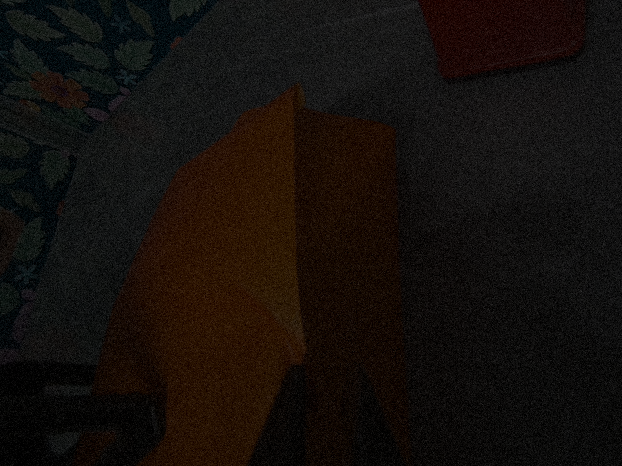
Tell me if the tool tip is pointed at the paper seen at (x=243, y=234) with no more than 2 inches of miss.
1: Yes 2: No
1: Yes

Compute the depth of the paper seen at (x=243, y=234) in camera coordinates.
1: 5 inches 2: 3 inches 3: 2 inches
1: 5 inches

